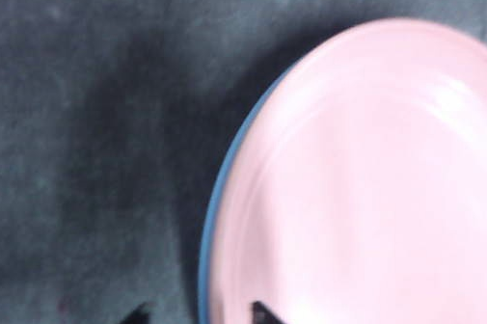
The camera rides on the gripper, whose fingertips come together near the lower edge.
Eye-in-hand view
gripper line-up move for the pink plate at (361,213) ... right by 7 centimetres; up by 1 centimetre
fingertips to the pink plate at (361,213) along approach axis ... 7 centimetres
